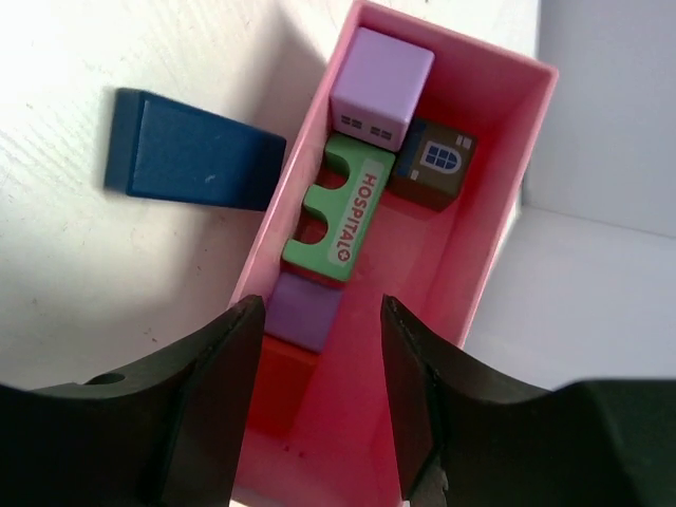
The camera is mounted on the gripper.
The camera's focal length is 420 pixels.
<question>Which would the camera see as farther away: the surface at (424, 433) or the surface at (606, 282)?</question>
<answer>the surface at (606, 282)</answer>
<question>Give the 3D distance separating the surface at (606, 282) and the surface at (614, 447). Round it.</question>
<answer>approx. 64 centimeters</answer>
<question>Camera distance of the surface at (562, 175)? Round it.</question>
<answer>approx. 58 centimeters</answer>
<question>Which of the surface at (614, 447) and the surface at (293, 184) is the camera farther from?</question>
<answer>the surface at (293, 184)</answer>
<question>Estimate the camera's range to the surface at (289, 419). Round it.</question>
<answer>approx. 17 centimeters</answer>
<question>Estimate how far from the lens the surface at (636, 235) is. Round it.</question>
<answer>approx. 59 centimeters</answer>
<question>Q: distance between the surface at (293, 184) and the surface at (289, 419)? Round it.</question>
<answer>approx. 10 centimeters</answer>
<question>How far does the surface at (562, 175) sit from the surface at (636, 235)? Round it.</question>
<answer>approx. 14 centimeters</answer>
